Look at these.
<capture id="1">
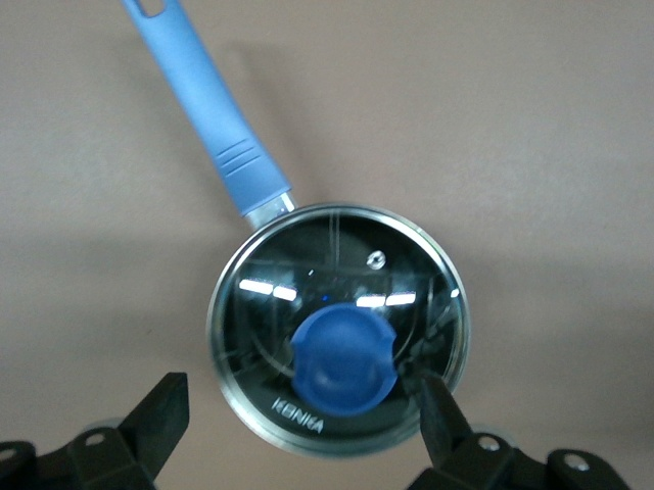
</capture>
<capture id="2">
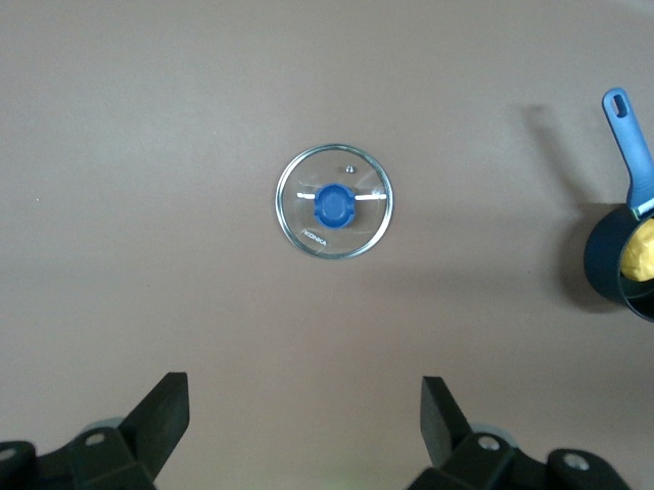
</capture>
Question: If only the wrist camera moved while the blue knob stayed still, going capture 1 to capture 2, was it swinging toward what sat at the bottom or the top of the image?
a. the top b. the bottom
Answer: b

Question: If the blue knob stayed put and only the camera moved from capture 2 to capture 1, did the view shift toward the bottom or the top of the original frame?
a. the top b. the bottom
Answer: a

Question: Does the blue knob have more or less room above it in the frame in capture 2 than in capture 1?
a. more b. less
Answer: b

